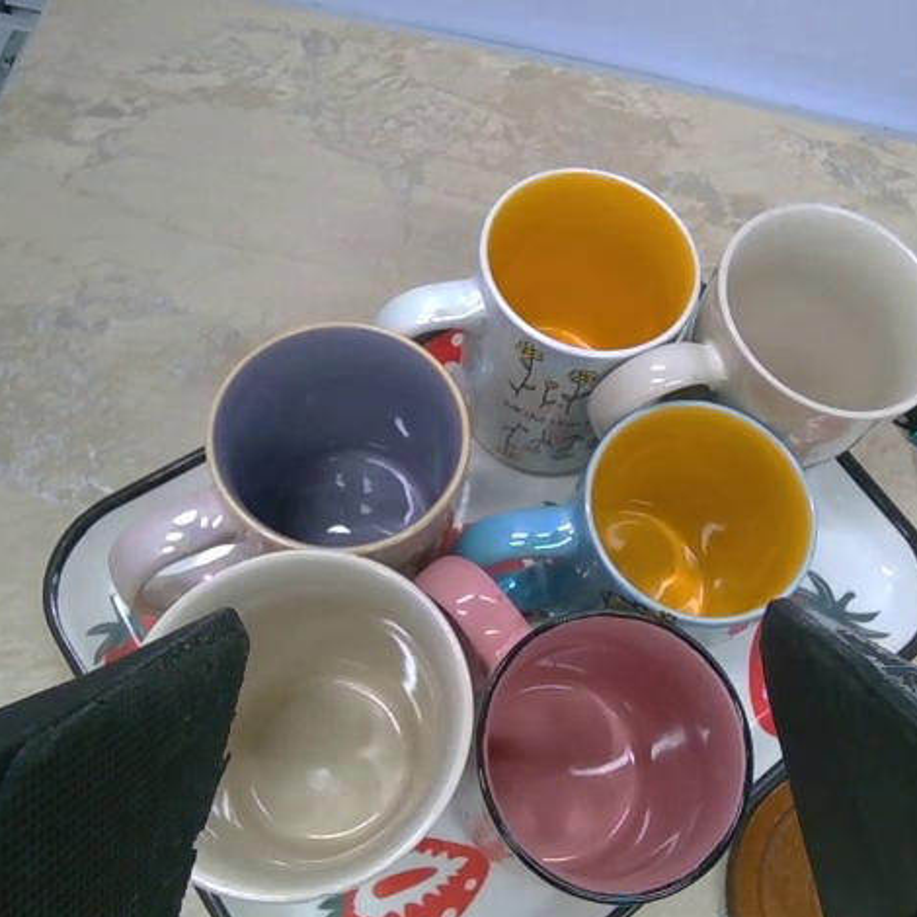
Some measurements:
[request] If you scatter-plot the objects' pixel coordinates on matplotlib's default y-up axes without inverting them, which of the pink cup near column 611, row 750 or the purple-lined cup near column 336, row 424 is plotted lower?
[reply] the purple-lined cup
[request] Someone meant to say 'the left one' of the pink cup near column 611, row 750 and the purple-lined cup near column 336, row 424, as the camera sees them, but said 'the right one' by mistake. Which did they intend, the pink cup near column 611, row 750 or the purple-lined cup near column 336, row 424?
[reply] the purple-lined cup
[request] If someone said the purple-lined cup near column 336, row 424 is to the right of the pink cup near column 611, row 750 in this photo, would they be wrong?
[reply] yes
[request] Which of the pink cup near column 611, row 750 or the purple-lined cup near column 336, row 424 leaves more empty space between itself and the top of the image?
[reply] the pink cup
